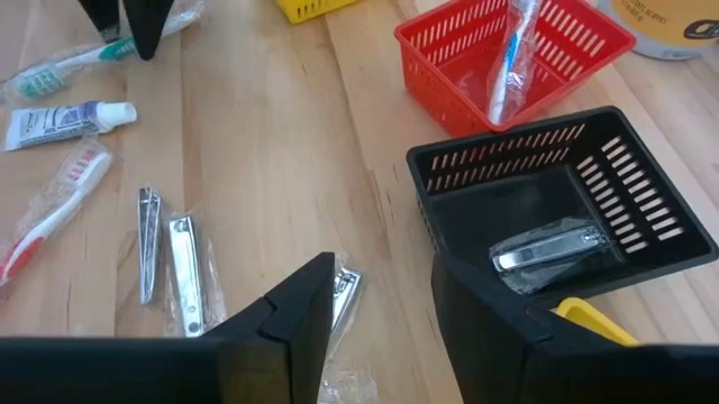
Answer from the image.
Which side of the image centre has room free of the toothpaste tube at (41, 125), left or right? right
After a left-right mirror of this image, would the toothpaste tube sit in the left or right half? right
